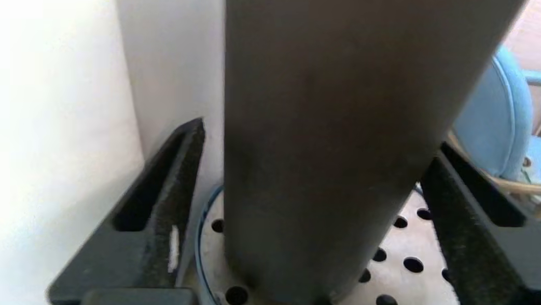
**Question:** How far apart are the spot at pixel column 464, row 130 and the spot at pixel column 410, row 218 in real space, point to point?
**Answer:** Roughly 24.1in

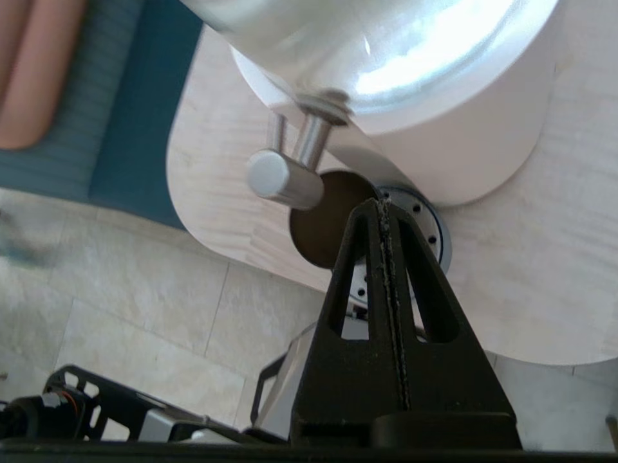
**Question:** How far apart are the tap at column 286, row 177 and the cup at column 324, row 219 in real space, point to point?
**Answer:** Roughly 4.3in

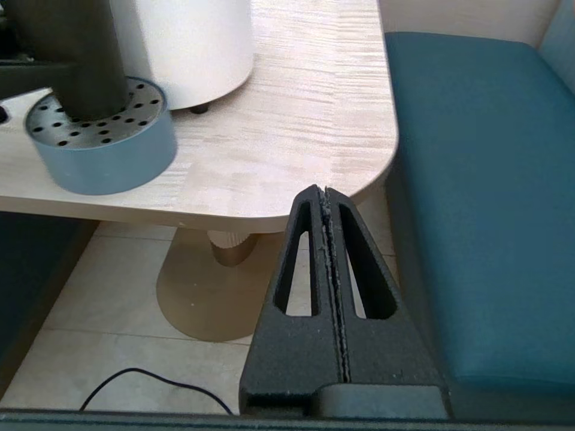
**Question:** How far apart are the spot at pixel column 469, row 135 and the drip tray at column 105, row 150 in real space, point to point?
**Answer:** Roughly 32.2in

